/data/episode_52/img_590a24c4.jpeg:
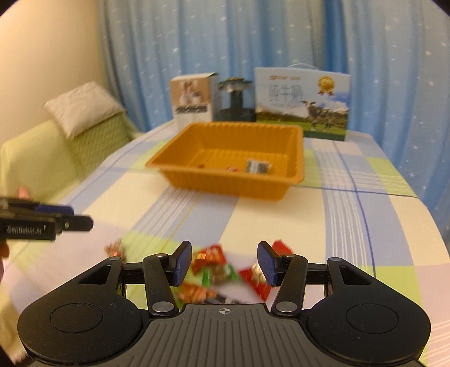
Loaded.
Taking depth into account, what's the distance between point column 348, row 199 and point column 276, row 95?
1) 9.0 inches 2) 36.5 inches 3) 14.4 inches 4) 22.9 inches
3)
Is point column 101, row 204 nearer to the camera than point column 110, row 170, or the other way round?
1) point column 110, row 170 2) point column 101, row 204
2)
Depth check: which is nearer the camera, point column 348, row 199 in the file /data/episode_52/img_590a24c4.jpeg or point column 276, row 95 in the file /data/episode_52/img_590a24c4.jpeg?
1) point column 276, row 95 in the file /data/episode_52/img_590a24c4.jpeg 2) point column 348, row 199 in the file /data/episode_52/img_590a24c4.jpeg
2)
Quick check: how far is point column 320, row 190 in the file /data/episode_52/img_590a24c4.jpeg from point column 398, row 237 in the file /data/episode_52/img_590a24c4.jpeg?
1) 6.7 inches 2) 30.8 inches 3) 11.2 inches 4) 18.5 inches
1)
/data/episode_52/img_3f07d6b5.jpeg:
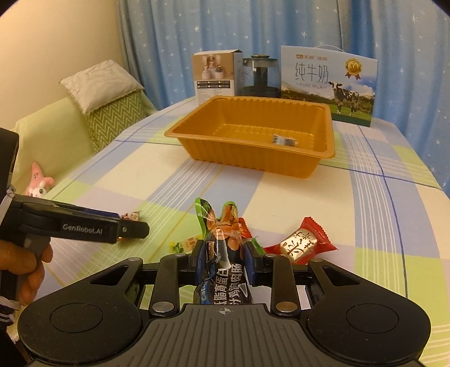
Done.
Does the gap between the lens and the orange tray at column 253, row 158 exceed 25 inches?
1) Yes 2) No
2)
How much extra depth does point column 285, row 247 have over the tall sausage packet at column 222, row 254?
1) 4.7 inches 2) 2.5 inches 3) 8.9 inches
2)
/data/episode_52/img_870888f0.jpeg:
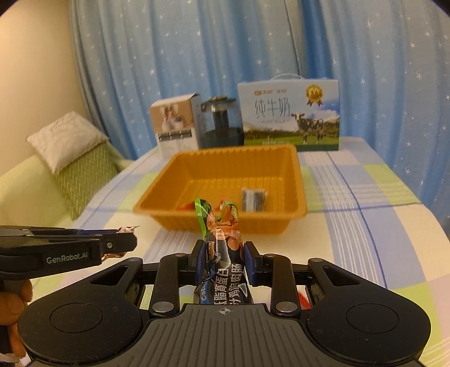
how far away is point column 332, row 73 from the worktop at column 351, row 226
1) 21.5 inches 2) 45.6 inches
1)
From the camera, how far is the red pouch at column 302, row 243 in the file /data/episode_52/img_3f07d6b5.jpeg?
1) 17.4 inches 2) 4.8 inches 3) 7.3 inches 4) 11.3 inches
3)
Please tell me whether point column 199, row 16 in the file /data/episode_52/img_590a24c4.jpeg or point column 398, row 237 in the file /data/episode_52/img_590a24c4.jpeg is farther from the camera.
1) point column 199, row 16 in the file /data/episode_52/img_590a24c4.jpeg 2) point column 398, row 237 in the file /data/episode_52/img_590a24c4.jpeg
1)
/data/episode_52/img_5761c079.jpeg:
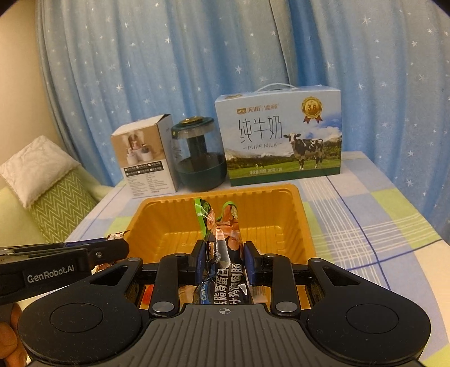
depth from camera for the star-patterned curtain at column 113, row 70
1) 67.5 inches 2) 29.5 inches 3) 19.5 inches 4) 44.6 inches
2)
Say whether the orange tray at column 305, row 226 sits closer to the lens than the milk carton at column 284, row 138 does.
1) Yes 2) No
1)
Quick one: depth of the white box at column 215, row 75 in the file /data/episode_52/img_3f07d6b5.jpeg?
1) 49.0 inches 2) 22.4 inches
2)
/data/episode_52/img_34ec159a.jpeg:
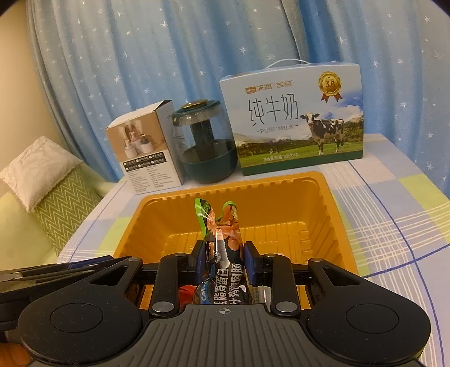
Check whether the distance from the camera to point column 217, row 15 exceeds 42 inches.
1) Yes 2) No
2)
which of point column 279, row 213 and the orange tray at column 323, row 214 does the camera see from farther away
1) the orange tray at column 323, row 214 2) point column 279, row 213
2)
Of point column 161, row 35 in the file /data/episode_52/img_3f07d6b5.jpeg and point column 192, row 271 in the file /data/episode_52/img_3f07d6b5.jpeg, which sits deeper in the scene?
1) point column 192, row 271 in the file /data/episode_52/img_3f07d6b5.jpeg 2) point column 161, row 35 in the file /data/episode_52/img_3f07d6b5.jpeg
2)
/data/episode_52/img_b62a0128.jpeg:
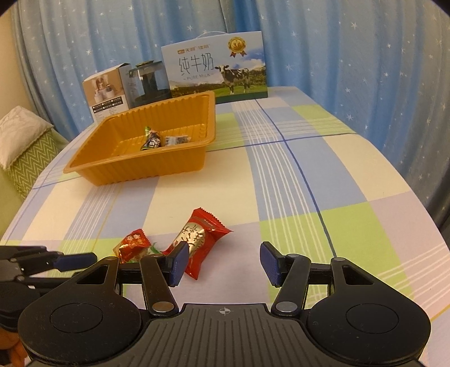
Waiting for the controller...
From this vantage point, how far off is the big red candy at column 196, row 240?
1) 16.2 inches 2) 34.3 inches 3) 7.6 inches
3)
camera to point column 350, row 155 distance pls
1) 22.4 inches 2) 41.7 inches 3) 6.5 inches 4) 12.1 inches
4)
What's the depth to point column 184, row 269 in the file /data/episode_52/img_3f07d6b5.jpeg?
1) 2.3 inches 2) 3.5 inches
2)
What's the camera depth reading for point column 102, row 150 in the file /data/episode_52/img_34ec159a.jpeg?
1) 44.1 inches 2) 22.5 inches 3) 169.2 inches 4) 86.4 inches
1)
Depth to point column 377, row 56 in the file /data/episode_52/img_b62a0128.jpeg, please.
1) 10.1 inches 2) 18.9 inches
2)
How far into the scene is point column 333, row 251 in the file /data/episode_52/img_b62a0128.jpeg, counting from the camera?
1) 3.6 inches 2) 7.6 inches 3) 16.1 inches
2)
